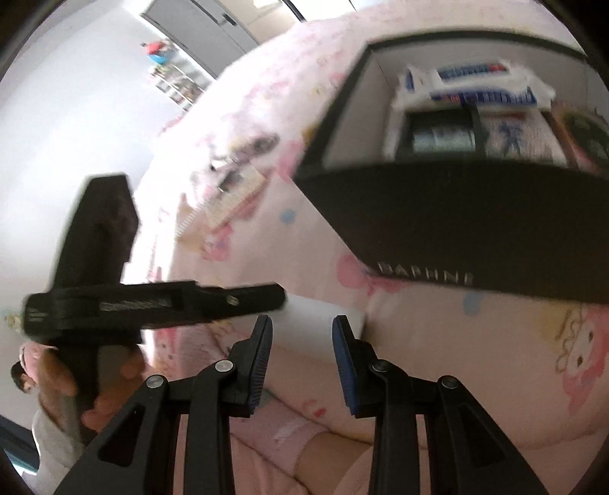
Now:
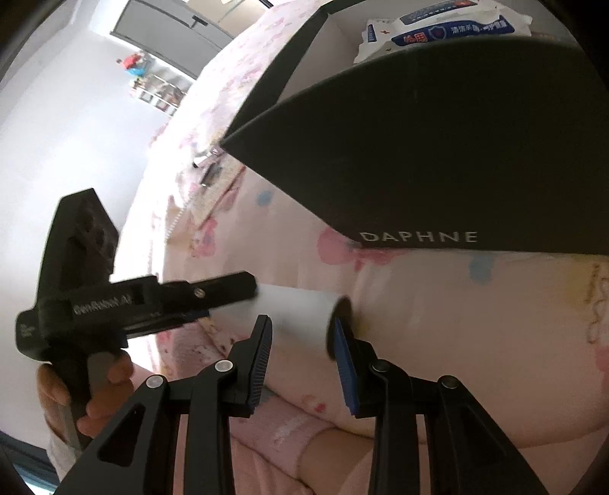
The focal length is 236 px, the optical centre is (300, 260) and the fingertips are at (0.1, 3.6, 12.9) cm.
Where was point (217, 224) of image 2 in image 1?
[234, 232]
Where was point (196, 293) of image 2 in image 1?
[228, 301]
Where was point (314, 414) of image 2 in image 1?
[312, 419]
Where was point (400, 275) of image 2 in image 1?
[406, 303]
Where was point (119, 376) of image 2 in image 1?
[133, 372]
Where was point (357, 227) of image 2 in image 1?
[377, 258]
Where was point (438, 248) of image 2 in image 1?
[439, 284]
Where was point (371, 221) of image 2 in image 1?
[390, 255]
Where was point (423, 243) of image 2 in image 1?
[428, 279]
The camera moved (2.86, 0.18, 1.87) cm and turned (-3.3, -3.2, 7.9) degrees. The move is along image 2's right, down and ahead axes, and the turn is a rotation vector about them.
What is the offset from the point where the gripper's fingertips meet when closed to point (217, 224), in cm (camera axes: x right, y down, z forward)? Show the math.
In image 1: (234, 232)
Lens distortion: too large to triangulate
Depth ≈ 26.6 cm
Right of the camera ≈ -9.9 cm
Down from the camera ≈ -4.2 cm
From the fingertips = (right, down, depth) − fingertips = (-9.9, -4.2, 26.6) − (0.1, 3.6, 12.9) = (-10.0, -7.8, 13.7) cm
Between the fingers? no
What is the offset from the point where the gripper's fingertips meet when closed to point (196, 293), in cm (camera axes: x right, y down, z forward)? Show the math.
In image 1: (228, 301)
Lens distortion: too large to triangulate
Depth ≈ 12.3 cm
Right of the camera ≈ -5.9 cm
Down from the camera ≈ 1.9 cm
From the fingertips = (right, down, depth) − fingertips = (-5.9, 1.9, 12.3) − (0.1, 3.6, 12.9) = (-6.0, -1.7, -0.6) cm
Between the fingers? no
